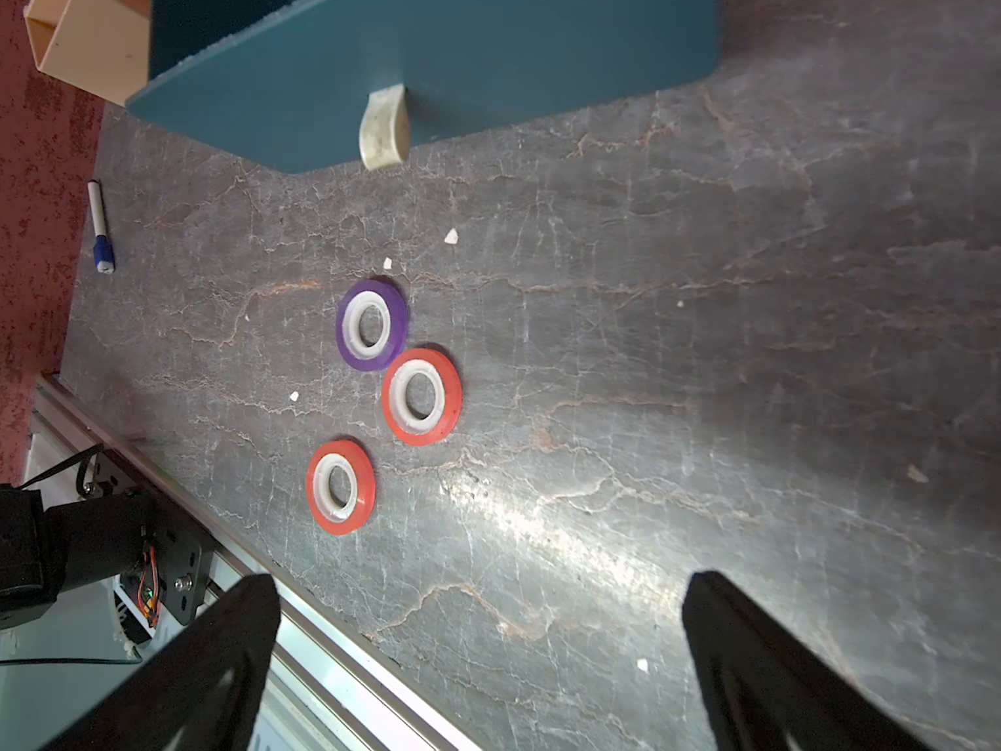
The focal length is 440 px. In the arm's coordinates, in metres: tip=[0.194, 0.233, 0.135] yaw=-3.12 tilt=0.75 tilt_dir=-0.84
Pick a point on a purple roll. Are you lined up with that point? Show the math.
Purple roll: pixel (379, 296)
Spot straight below the gripper: (618, 489)
Error right in the picture: about -0.139 m
Error up in the picture: about 0.095 m
Picture right, in the arm's axes = (cos(yaw), sin(yaw)) = (cos(-3.12), sin(-3.12)) = (-1.000, -0.022)
Picture up, in the arm's axes = (-sin(yaw), cos(yaw)) = (0.022, -1.000)
Move = error right * picture right + error up * picture up = -0.139 * (-1.000, -0.022) + 0.095 * (0.022, -1.000) = (0.141, -0.092) m
Target = tip + move = (0.194, 0.233) + (0.141, -0.092) = (0.335, 0.141) m
Length of the move = sqrt(0.141^2 + (-0.092)^2) = 0.168 m
Lined up (within 0.02 m)? 0.168 >= 0.02, so no
